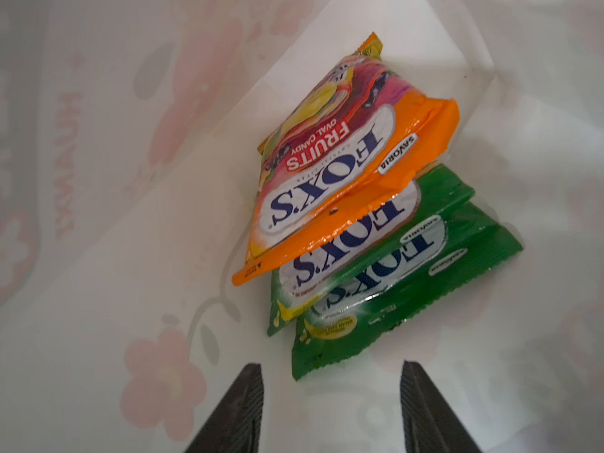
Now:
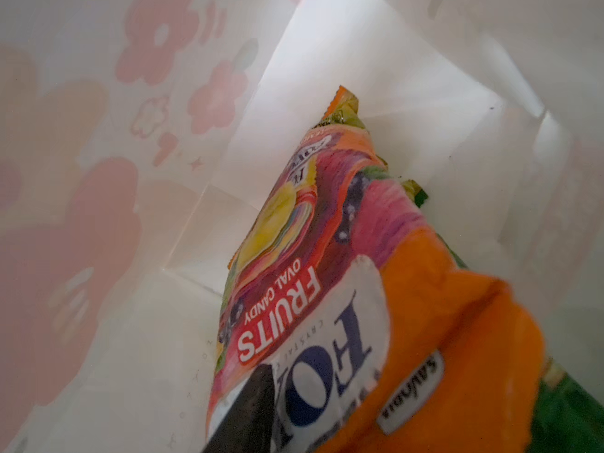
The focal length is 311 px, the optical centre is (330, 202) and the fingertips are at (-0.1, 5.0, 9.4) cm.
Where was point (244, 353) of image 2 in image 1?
[292, 167]
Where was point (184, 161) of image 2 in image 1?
[257, 50]
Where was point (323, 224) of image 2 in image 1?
[355, 100]
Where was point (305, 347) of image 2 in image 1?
[337, 156]
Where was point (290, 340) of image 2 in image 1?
[325, 156]
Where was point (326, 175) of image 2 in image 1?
[360, 76]
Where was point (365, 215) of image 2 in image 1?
[386, 89]
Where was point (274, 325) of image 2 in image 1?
[313, 153]
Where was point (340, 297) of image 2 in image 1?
[363, 130]
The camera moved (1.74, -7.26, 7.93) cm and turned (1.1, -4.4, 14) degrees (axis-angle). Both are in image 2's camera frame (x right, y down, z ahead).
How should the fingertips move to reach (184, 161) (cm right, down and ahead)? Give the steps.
Match in image 1: (257, 50)
Lens distortion: small, but non-square pixels can throw off triangulation
Estimated depth ~ 15.9 cm
Right of the camera = (x - centre x) * depth / focal length = (184 - 330) * 15.9 / 311 = -7.5 cm
Down from the camera = (y - centre y) * depth / focal length = (161 - 202) * 15.9 / 311 = -2.1 cm
From the fingertips = (right, down, depth) - fingertips = (-7.5, -2.1, 15.9) - (-0.1, 5.0, 9.4) = (-7.4, -7.1, 6.5) cm
Between the fingers? no
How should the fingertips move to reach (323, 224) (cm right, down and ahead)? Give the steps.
Match in image 1: (355, 100)
Lens distortion: small
Without the rotation = (355, 100) rotated by (-1.1, 4.4, -14) degrees = (354, 100)
Disparity in y = 100 - 224 = -124 px
Pixels from centre = 100 - 202 = -102 px
Depth = (focal length * move down - pixels from centre * move ahead) / disparity = (311 * (-7.26) - (-102) * 7.93) / (-124) = (-2257.86 - (-808.86)) / (-124) = -1449 / (-124) = 11.7 cm
Right of the camera = (x - centre x) * depth / focal length = (323 - 330) * 11.7 / 311 = -0.3 cm
Down from the camera = (y - centre y) * depth / focal length = (224 - 202) * 11.7 / 311 = 0.8 cm
From the fingertips = (right, down, depth) - fingertips = (-0.3, 0.8, 11.7) - (-0.1, 5.0, 9.4) = (-0.2, -4.2, 2.3) cm
Between the fingers? no
